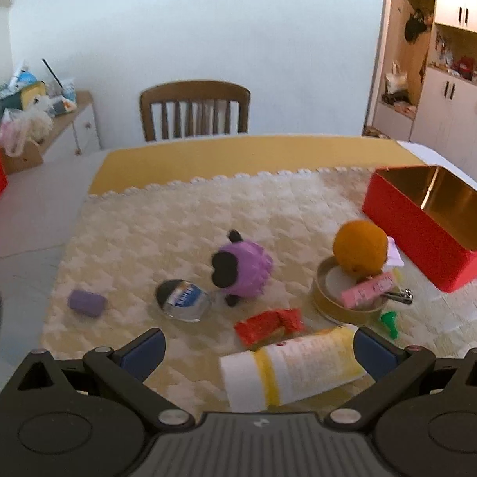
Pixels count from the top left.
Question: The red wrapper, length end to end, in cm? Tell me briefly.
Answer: Around 5.6 cm, longest side.

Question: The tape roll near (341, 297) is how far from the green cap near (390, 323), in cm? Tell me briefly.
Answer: Straight line: 5.8 cm.

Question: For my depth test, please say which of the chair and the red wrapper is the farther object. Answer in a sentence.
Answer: It's the chair.

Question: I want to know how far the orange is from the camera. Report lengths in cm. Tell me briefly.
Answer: Depth: 24.6 cm.

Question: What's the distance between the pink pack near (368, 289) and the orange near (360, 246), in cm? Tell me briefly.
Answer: Best guess: 3.9 cm.

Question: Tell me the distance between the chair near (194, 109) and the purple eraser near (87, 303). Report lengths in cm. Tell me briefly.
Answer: 107.9 cm or so.

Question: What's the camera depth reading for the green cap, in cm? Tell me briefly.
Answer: Close to 25.2 cm.

